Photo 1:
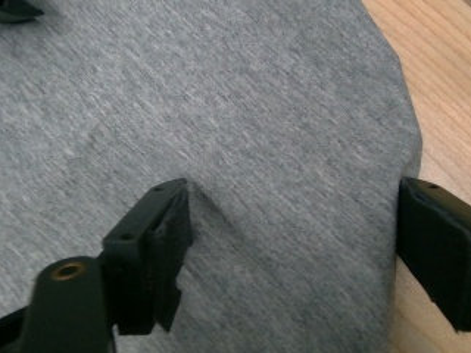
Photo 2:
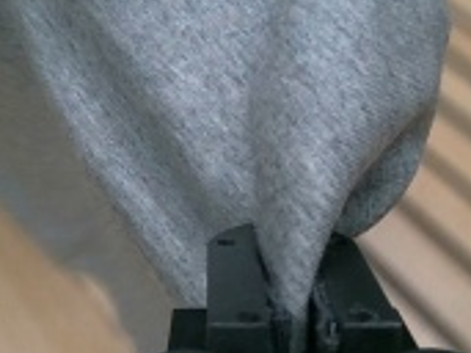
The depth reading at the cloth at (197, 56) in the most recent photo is 10.7 centimetres.
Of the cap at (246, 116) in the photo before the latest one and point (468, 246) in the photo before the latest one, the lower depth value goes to point (468, 246) in the photo before the latest one.
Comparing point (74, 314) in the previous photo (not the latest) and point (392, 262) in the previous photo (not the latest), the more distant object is point (392, 262) in the previous photo (not the latest).
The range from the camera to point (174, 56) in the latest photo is 10.9 centimetres.
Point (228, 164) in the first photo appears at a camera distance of 9.5 centimetres.
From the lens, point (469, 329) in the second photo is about 24.7 centimetres away.
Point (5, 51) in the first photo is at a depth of 11.3 centimetres.
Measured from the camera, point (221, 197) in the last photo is 10.1 centimetres away.
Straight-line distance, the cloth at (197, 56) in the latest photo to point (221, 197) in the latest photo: 2.6 centimetres.
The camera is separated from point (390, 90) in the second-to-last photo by 9.0 centimetres.
